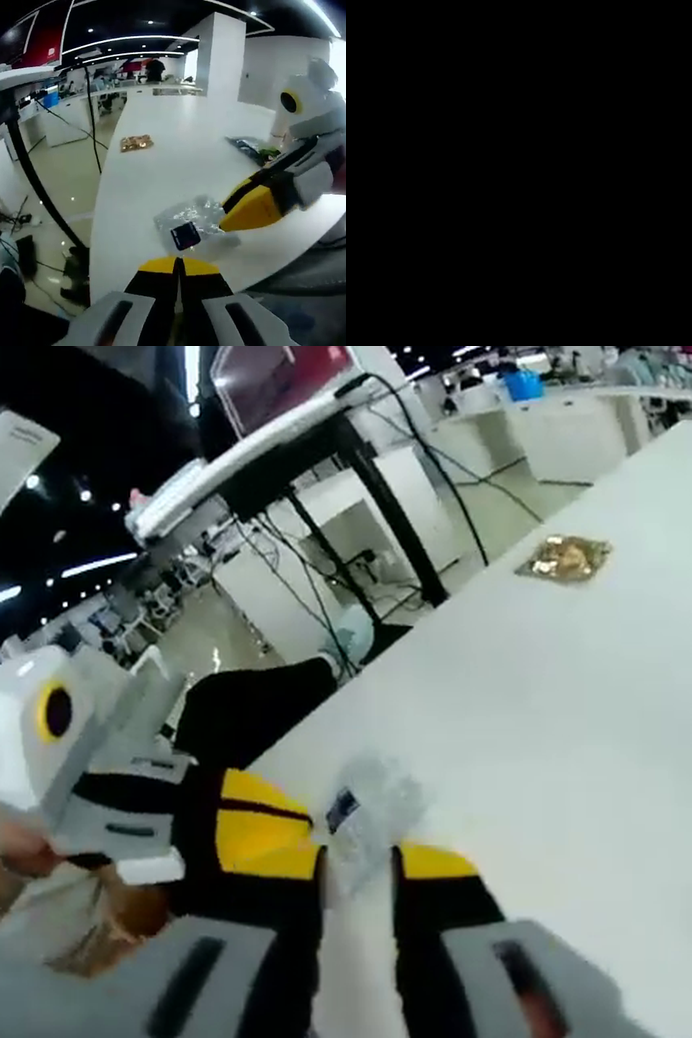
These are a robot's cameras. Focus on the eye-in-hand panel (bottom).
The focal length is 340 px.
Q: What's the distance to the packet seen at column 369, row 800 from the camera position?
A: The depth is 15.7 cm.
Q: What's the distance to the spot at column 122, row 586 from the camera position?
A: The depth is 473.5 cm.
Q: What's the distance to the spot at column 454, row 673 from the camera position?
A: The depth is 18.5 cm.
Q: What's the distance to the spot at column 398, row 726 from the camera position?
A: The depth is 18.2 cm.
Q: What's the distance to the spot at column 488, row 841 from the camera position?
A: The depth is 11.2 cm.
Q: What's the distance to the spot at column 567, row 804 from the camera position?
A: The depth is 10.2 cm.
